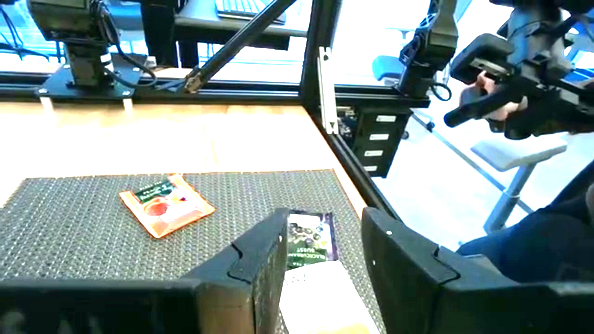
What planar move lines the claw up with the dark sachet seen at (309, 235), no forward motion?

0.001 meters to the left; 0.116 meters down

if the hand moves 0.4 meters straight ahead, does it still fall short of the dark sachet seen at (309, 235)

no

